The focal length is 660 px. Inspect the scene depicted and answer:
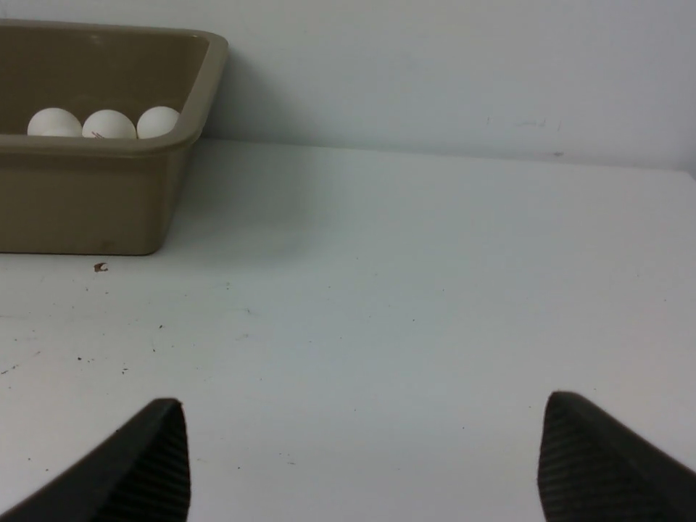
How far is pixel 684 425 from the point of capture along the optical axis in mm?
336

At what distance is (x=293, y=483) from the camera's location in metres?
0.293

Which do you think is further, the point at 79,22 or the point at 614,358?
the point at 79,22

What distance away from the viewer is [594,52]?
0.551m

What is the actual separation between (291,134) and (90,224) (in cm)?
23.7

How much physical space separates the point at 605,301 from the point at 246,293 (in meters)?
0.228

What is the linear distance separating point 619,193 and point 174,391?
1.306ft

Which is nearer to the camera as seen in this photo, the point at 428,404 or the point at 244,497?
the point at 244,497

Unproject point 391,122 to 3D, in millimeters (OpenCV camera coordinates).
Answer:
(38, -124, 589)

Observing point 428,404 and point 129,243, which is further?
point 129,243

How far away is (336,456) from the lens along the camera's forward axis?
0.307 m

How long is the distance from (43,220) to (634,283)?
1.245 feet

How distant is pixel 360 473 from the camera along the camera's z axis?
0.300 metres

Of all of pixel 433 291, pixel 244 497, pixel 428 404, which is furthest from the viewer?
pixel 433 291

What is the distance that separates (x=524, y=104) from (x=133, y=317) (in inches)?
14.91

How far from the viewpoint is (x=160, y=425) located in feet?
0.334

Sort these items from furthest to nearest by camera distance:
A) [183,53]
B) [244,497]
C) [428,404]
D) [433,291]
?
[183,53] > [433,291] > [428,404] > [244,497]

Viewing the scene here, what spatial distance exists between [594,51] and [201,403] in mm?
430

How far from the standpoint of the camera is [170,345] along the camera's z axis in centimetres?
36.5

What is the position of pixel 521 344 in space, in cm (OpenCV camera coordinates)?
(10.0, 4.9, 38.1)

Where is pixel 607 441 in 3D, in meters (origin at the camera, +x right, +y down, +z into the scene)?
(0.037, 0.026, 0.095)

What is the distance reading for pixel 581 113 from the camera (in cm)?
58.2

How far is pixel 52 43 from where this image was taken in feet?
1.699
